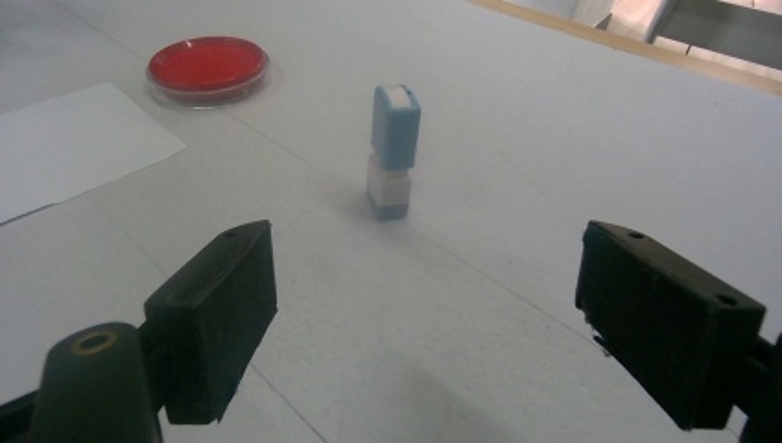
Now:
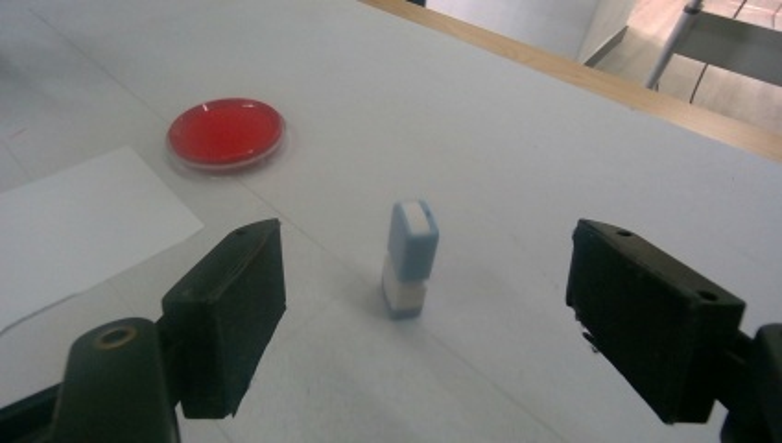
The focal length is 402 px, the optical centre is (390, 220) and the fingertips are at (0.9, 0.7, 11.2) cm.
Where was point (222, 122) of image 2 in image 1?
[204, 55]
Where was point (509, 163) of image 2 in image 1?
[496, 93]
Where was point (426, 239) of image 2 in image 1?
[408, 113]
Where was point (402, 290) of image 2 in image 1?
[387, 181]
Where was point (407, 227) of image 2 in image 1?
[388, 101]
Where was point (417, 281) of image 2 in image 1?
[402, 171]
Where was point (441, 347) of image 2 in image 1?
[428, 243]
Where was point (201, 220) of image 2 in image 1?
[184, 142]
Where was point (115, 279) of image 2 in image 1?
[96, 192]
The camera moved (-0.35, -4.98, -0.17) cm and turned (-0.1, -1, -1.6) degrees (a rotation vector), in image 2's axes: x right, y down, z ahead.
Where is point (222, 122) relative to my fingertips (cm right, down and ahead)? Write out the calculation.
Match in image 1: (204, 55)
Lens distortion: small
With the camera's turn undone = (204, 55) rotated by (0.1, 1, 1.6) degrees = (217, 50)
Shift in y = 50 - 122 = -72 px
Pixels from centre = 50 - 220 = -170 px
Depth = (focal length * move down - pixels from centre * move ahead) / shift = (402 * (-4.98) - (-170) * (-0.17)) / (-72) = (-2001.96 - 28.9) / (-72) = -2030.86 / (-72) = 28.2 cm
Right of the camera = (x - centre x) * depth / focal length = (222 - 390) * 28.2 / 402 = -11.8 cm
Down from the camera = (y - centre y) * depth / focal length = (122 - 220) * 28.2 / 402 = -6.9 cm
From the fingertips = (right, down, depth) - fingertips = (-11.8, -6.9, 28.2) - (0.9, 0.7, 11.2) = (-12.7, -7.6, 17.0) cm
Between the fingers? no
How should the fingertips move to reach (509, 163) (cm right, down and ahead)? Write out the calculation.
Match in image 1: (496, 93)
Lens distortion: small
With the camera's turn undone = (496, 93) rotated by (0.1, 1, 1.6) degrees = (507, 95)
Shift in y = 95 - 163 = -68 px
Pixels from centre = 95 - 220 = -125 px
Depth = (focal length * move down - pixels from centre * move ahead) / shift = (402 * (-4.98) - (-125) * (-0.17)) / (-68) = (-2001.96 - 21.25) / (-68) = -2023.21 / (-68) = 29.8 cm
Right of the camera = (x - centre x) * depth / focal length = (509 - 390) * 29.8 / 402 = 8.8 cm
Down from the camera = (y - centre y) * depth / focal length = (163 - 220) * 29.8 / 402 = -4.2 cm
From the fingertips = (right, down, depth) - fingertips = (8.8, -4.2, 29.8) - (0.9, 0.7, 11.2) = (7.9, -4.9, 18.6) cm
Between the fingers? no
